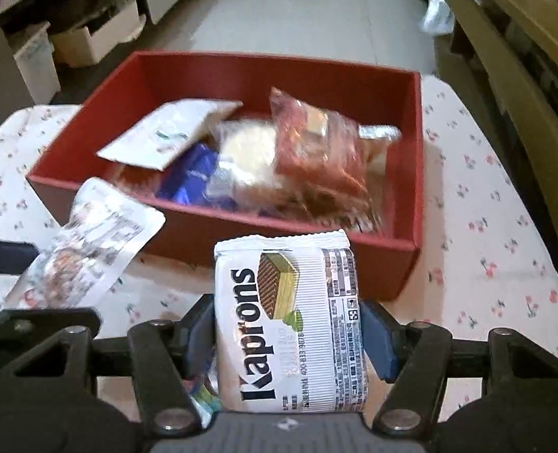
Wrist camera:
How far back from the lens is the surface at (294, 11)? [inches] Round it. 50 in
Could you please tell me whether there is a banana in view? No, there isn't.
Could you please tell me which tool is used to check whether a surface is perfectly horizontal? A spirit level
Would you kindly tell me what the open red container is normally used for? It is normally used for holding and storing items.
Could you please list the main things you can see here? Red box, assorted packets, floral cloth, black gripper
